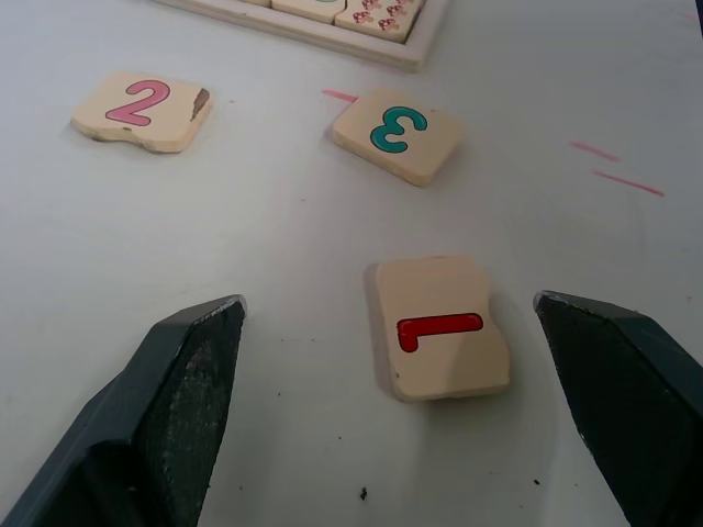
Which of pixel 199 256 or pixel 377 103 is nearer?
pixel 199 256

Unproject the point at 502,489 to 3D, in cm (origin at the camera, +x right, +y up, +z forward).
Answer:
(3.2, -5.0, 9.2)

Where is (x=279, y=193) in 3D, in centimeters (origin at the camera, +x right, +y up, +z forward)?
(-2.3, 2.0, 13.2)

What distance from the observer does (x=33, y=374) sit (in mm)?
97

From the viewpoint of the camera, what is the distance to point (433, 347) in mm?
102

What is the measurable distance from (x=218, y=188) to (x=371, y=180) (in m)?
0.048

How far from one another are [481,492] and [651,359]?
48 millimetres

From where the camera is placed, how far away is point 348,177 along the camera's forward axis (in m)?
0.138

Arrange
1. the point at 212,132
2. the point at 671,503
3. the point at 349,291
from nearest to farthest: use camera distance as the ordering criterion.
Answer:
the point at 671,503 → the point at 349,291 → the point at 212,132

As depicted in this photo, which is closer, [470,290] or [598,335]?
[598,335]

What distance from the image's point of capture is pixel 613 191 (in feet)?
0.470

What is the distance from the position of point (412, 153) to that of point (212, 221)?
6.5cm

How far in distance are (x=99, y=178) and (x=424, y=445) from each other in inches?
4.72

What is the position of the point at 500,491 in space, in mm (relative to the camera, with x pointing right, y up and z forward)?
(32, -50, 92)

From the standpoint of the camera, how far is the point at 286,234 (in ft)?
0.407

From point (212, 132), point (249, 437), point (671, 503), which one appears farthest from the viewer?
point (212, 132)

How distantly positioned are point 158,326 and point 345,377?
0.151 ft

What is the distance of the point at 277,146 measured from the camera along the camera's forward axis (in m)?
0.142

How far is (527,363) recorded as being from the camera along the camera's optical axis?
107 mm

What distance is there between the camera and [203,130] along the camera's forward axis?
0.467 ft

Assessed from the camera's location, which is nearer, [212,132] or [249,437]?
[249,437]

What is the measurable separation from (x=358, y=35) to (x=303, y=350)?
13.0 cm

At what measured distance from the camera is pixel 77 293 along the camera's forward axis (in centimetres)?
10.9
